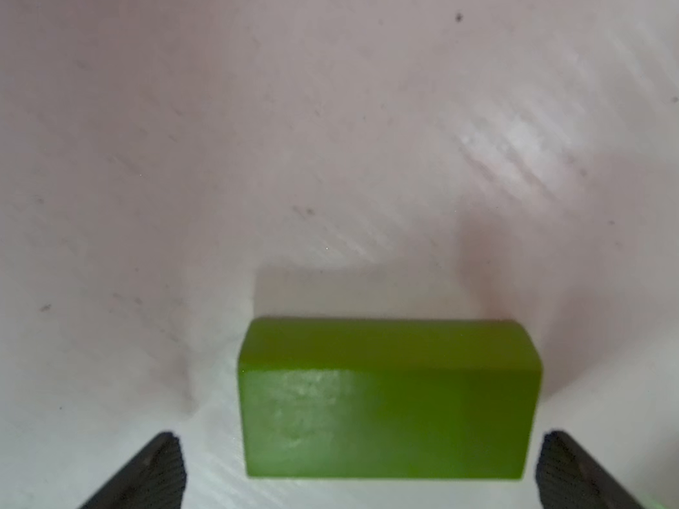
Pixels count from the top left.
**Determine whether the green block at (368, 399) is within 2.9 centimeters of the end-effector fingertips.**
Yep.

